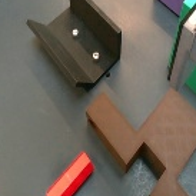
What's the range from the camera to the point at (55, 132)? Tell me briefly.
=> Estimated at 31.2 cm.
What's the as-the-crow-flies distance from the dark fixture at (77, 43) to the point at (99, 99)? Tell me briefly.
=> Just about 10.1 cm.
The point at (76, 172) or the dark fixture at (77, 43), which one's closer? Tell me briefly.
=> I'd say the point at (76, 172).
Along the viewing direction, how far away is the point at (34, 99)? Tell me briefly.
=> Close to 33.4 cm.
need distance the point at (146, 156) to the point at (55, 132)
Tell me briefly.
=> I'd say 12.4 cm.
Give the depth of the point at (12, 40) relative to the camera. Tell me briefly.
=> About 37.8 cm from the camera.
